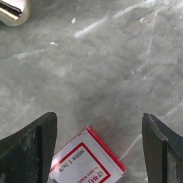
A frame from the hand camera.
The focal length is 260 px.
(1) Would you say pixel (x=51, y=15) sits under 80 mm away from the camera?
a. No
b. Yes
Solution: a
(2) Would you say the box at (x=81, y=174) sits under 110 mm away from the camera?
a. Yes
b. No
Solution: b
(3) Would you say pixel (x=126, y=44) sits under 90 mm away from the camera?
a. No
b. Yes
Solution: a
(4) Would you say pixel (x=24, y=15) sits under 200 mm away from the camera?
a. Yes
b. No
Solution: a
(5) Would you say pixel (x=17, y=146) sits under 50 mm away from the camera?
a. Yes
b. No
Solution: b
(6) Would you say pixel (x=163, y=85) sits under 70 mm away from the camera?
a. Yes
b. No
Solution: b
